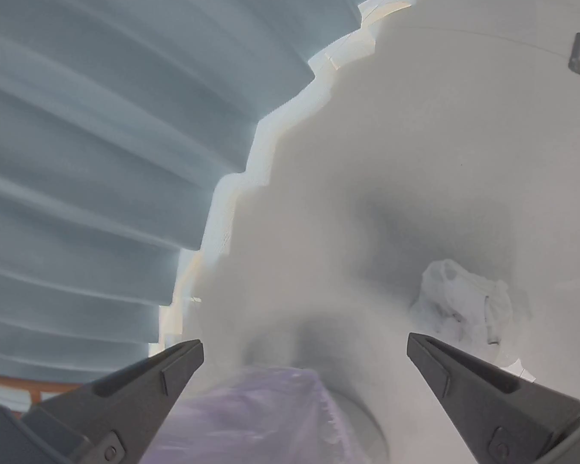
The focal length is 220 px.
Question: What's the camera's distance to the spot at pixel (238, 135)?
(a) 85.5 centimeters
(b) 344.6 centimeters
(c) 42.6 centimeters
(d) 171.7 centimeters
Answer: c

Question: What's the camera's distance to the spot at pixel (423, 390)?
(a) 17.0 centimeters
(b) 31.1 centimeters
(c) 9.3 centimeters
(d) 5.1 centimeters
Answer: a

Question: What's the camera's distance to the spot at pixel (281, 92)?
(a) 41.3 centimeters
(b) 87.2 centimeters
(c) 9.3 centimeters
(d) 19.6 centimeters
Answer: a

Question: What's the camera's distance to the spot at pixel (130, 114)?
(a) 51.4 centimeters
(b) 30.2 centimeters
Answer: b

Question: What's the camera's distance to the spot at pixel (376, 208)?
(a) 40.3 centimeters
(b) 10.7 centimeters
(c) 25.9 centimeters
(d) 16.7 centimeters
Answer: c

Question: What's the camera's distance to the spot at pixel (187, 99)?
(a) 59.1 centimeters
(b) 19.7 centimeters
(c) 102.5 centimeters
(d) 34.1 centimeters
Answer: d

